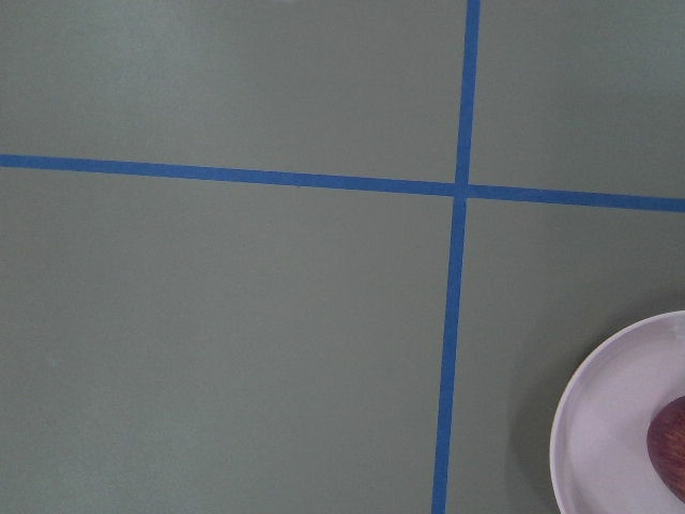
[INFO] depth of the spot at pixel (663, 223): 36.3 cm
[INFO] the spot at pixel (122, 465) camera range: 38.4 cm
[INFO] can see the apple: Y
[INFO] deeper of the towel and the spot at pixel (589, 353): No towel in this image
